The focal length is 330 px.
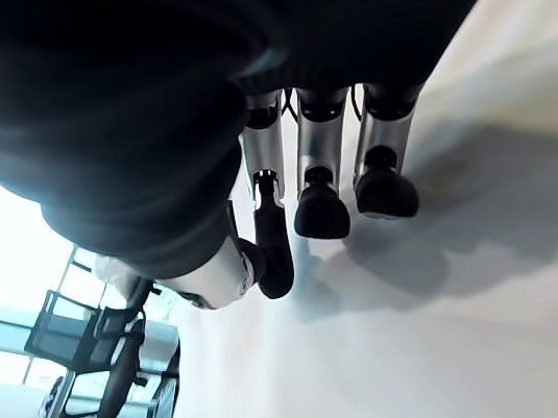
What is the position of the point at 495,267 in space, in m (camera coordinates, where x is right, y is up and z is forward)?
(0.071, -0.019, 0.108)

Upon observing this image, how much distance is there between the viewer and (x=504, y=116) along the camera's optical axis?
12.7cm

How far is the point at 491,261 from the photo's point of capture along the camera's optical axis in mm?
110

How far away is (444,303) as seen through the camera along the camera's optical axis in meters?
0.118

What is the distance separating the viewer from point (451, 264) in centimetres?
12.2

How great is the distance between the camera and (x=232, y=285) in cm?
13.6

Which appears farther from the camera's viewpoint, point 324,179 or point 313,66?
point 324,179

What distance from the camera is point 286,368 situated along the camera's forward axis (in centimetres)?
18.5

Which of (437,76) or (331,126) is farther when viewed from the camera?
(437,76)

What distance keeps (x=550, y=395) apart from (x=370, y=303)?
0.071 meters

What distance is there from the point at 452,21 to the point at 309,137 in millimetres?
78

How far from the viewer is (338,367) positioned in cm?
15.1

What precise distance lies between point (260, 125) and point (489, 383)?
124mm

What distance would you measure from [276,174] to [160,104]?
0.109 meters

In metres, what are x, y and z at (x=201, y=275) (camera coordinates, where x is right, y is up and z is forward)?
(-0.029, -0.025, 0.121)

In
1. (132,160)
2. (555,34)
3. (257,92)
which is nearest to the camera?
(132,160)

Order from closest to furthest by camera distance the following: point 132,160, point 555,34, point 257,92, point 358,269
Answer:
point 132,160
point 257,92
point 555,34
point 358,269

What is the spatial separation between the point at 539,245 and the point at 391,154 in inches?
2.29

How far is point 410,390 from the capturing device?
11.7cm

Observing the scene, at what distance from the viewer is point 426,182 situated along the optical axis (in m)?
0.148

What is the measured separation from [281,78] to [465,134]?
9.7cm

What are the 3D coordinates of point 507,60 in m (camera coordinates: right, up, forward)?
(0.090, 0.059, 0.135)

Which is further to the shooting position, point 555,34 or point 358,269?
point 358,269
